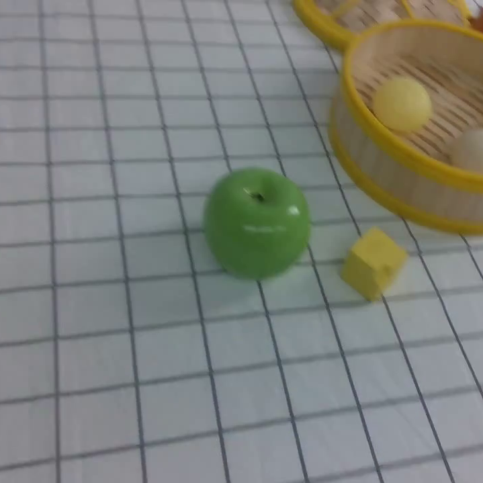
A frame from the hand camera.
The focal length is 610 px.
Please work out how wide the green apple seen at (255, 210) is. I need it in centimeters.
Roughly 7.8 centimeters.
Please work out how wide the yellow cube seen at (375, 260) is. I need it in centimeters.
Roughly 4.4 centimeters.
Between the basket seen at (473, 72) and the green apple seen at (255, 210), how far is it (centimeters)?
I get 35.3 centimeters.
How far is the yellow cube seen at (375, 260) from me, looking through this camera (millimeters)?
Estimated at 470 millimeters.
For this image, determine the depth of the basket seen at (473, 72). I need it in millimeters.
The depth is 657 millimeters.
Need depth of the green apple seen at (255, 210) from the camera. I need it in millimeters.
429 millimeters or so.
